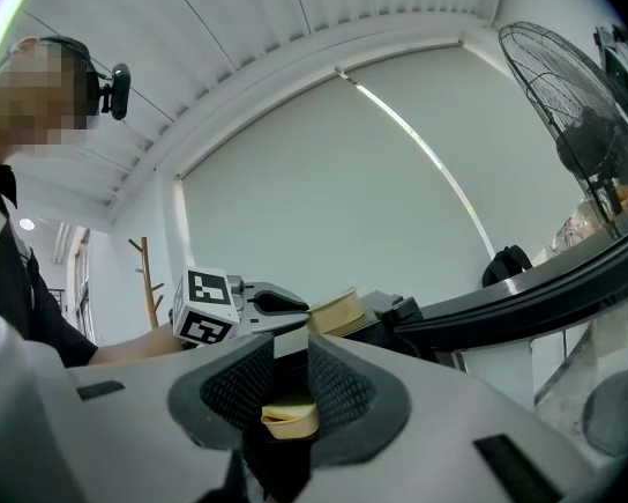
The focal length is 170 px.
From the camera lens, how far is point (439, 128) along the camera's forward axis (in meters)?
0.878

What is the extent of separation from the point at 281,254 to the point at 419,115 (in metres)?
1.301

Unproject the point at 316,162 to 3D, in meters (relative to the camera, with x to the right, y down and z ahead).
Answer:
(0.025, -0.546, 1.006)

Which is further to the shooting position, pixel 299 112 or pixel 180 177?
pixel 180 177

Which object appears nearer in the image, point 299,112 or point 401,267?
point 401,267

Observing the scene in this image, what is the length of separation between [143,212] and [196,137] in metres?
0.813

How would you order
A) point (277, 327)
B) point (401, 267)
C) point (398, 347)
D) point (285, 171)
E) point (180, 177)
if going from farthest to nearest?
point (180, 177)
point (285, 171)
point (401, 267)
point (277, 327)
point (398, 347)

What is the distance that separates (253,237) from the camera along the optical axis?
3.364 feet

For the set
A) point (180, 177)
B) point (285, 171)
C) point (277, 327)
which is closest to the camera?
point (277, 327)

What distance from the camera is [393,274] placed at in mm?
865

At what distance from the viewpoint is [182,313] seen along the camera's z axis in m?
0.152

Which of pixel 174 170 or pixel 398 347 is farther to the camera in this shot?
pixel 174 170

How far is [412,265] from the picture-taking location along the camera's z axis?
2.795ft

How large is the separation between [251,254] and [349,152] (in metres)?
0.867

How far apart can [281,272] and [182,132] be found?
141.5 centimetres

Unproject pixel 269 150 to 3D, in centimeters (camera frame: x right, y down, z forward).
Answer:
(-29.6, -70.1, 108.5)

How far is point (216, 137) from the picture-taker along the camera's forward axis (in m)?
1.147

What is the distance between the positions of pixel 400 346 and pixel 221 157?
1.558 m

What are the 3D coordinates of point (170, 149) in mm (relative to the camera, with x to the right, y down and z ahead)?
(-1213, -888, 1076)

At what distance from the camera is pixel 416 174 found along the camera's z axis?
888 millimetres

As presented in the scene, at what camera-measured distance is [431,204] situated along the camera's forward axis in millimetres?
858

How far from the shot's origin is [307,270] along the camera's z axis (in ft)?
3.076

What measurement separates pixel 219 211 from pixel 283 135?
0.698m
